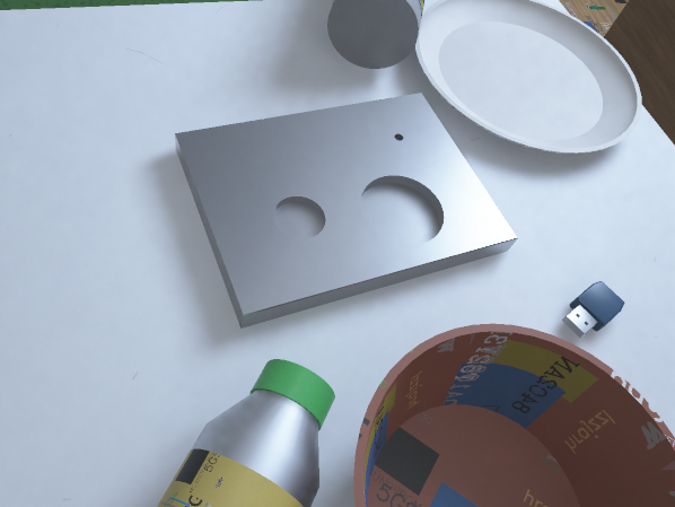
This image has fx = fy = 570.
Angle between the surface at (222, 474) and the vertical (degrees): 71
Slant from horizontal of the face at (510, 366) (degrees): 75
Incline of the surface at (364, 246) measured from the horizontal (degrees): 0
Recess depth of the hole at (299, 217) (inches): 0.2
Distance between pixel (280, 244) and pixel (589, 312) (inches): 6.2
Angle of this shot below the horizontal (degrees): 55
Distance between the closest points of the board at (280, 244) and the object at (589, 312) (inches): 1.6
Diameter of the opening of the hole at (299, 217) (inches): 1.0
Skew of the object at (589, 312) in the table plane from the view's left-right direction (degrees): 40
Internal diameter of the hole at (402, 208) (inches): 1.7
